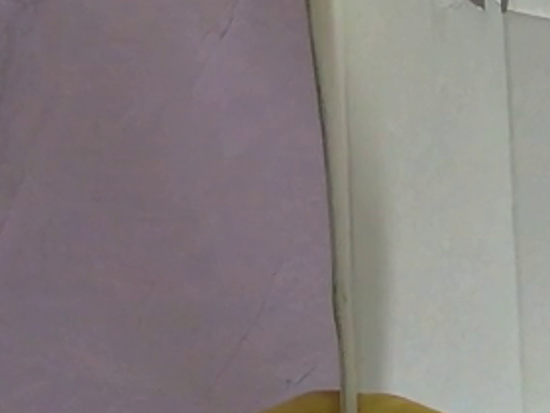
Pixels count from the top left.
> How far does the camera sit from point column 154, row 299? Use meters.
0.260
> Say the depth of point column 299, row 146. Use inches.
10.0
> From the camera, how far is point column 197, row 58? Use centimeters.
26.0
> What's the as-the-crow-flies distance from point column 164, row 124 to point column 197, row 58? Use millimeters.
25
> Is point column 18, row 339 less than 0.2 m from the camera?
no
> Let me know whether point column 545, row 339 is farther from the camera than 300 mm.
no
